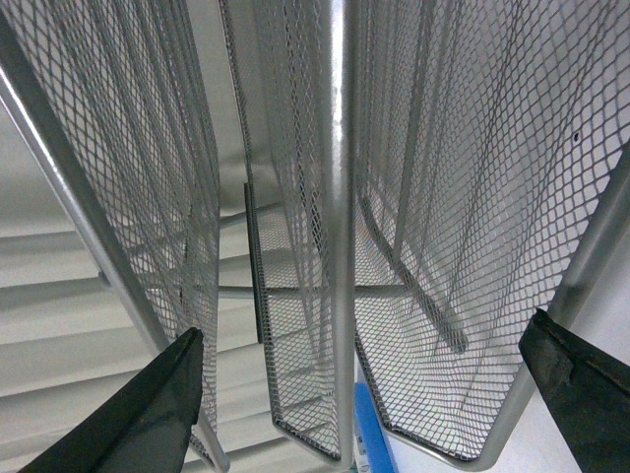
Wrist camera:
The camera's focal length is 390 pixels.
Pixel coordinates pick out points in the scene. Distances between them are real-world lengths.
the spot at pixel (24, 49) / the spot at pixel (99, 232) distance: 4.1 cm
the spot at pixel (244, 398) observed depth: 70.2 cm
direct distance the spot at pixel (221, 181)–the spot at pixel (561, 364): 39.3 cm
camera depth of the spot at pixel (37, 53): 8.3 cm
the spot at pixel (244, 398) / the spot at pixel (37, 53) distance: 70.1 cm
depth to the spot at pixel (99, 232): 9.7 cm
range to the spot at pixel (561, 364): 8.5 cm
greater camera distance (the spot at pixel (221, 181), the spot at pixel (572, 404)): the spot at pixel (221, 181)
